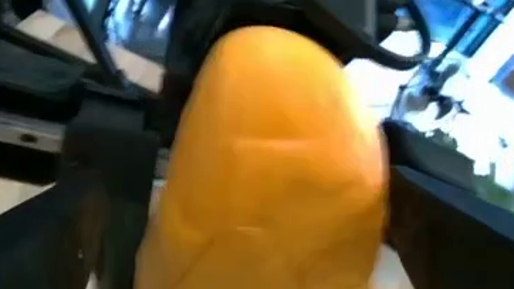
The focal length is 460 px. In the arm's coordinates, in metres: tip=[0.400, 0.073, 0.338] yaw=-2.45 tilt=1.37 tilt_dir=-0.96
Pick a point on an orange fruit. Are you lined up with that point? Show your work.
Orange fruit: pixel (257, 202)
Where the gripper would land if lowered straight down: (256, 193)
Gap right in the image ≈ -0.006 m
Gap up in the image ≈ -0.015 m
Image right, in the arm's axes = (cos(yaw), sin(yaw)) = (cos(-2.45), sin(-2.45)) = (-0.770, -0.638)
Image up, in the arm's axes = (-sin(yaw), cos(yaw)) = (0.638, -0.770)
Move = gap right * image right + gap up * image up = -0.006 * (-0.770, -0.638) + (-0.015) * (0.638, -0.770) = (-0.005, 0.015) m
New position = tip + move = (0.400, 0.073) + (-0.005, 0.015) = (0.395, 0.088) m
Length of the move = sqrt((-0.005)^2 + 0.015^2) = 0.016 m
Lined up (within 0.02 m)? 0.016 < 0.02, so yes
